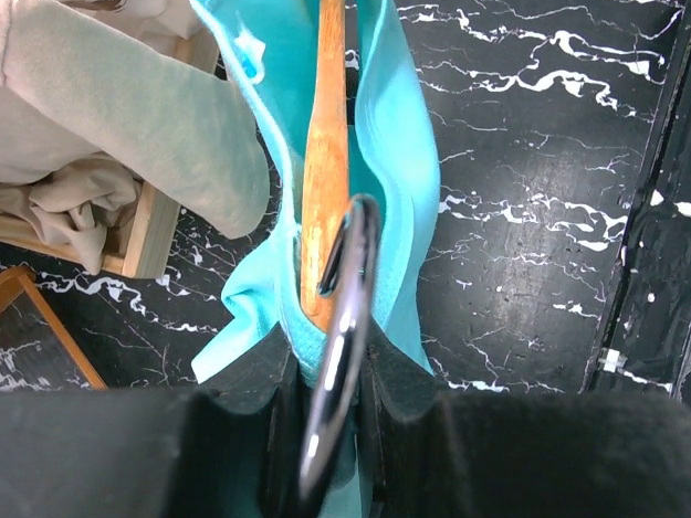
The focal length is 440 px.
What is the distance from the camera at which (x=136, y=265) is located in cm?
43.0

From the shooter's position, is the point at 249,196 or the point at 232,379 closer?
the point at 232,379

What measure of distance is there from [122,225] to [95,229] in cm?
5.5

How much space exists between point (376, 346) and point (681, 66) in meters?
0.487

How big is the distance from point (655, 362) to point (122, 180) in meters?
0.532

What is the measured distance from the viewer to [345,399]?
0.094 m

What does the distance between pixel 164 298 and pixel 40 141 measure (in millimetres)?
250

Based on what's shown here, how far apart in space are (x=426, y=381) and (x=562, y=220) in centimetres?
39.8

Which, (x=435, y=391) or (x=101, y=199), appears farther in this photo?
(x=101, y=199)

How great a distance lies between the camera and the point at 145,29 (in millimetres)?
421

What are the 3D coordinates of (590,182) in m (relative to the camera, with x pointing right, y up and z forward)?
(0.238, 0.074, 0.422)

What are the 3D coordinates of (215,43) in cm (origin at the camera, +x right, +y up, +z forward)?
(-14.4, 23.8, 47.2)

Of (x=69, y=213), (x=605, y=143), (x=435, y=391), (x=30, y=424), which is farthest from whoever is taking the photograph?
(x=605, y=143)

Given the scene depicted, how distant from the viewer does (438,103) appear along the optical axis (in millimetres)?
447

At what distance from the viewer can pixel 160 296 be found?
0.480 m

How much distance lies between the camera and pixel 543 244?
0.425 meters

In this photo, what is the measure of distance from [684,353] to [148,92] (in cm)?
48.4

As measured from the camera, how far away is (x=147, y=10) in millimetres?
385

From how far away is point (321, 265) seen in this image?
10.6 centimetres

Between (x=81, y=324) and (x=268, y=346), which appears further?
(x=81, y=324)

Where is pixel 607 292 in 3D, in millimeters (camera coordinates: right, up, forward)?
(251, -32, 416)

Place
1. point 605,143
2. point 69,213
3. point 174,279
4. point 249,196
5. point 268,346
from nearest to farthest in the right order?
point 268,346
point 249,196
point 69,213
point 605,143
point 174,279

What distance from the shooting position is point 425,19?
453 mm
